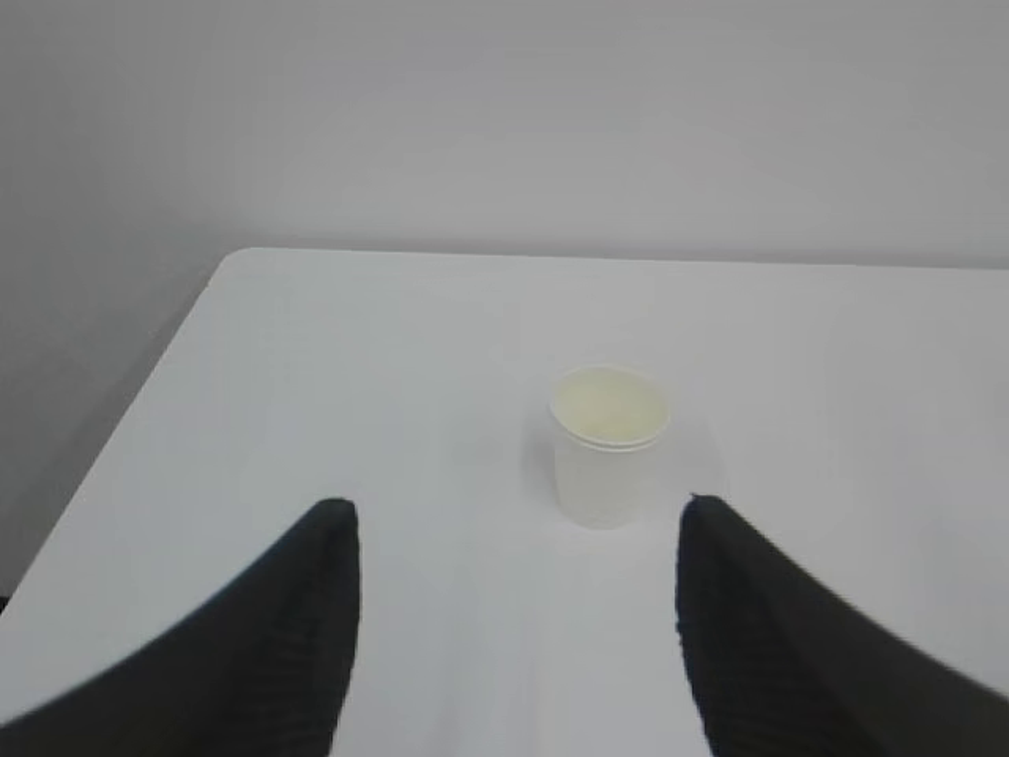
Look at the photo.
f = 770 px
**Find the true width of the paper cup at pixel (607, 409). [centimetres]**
5.9 cm

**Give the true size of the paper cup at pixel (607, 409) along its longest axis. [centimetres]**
10.1 cm

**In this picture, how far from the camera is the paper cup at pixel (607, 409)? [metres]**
0.490 m

